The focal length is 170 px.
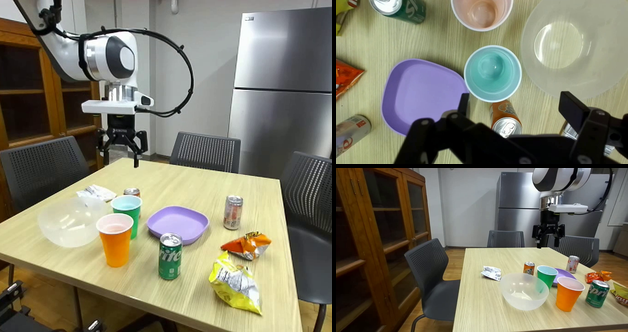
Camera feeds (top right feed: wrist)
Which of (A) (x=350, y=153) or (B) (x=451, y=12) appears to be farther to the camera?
(A) (x=350, y=153)

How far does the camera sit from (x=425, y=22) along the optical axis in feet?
1.209

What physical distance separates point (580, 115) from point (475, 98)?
0.942ft

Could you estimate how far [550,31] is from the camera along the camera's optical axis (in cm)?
36.7

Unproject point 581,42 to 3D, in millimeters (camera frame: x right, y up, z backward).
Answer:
(217, 89, -370)

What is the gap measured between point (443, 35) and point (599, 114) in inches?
13.14

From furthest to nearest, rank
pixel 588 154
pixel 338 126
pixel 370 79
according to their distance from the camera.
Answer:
pixel 370 79 > pixel 338 126 > pixel 588 154

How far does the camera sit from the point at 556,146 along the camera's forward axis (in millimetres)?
90

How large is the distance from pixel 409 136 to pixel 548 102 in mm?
362

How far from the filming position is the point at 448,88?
39.4 cm

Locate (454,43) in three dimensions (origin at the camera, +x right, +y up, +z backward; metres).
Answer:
(-0.065, 0.087, -0.376)

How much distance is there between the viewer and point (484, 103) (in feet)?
1.319

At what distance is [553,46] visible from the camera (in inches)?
14.69

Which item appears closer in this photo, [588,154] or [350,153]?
[588,154]

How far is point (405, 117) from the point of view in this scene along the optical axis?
40.7 centimetres

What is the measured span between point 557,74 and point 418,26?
0.331 m

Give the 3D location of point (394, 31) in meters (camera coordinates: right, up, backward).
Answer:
(-0.197, 0.113, -0.373)

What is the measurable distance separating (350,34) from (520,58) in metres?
0.385

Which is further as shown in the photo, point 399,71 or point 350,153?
point 350,153

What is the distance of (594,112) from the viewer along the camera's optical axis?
119 mm

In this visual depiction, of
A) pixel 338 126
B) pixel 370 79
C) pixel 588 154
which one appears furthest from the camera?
pixel 370 79

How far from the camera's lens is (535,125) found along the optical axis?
1.341 ft

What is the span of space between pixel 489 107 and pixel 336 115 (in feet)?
1.232
